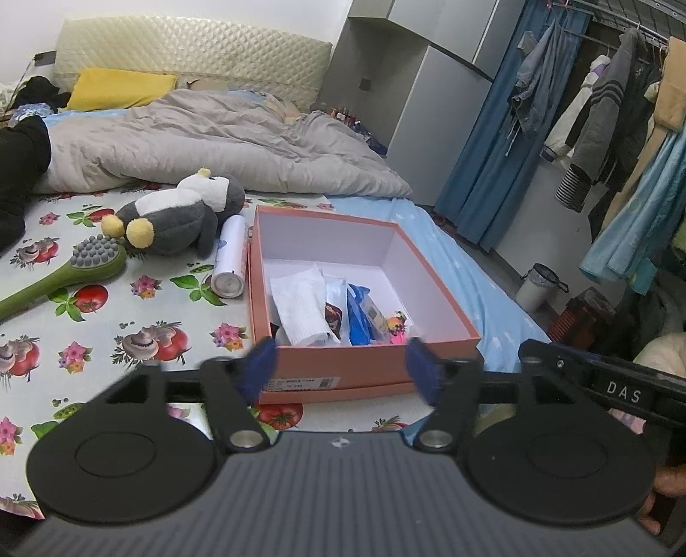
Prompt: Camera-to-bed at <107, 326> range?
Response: 0.40 meters.

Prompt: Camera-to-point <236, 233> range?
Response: 0.61 meters.

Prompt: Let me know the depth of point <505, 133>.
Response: 2.06 meters.

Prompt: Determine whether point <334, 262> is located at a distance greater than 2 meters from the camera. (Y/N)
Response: N.

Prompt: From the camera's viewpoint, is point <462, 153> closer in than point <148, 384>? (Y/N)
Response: N.

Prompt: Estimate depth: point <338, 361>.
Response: 0.38 meters.

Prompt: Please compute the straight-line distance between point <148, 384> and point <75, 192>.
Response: 0.87 meters.

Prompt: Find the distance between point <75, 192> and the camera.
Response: 0.61 meters.

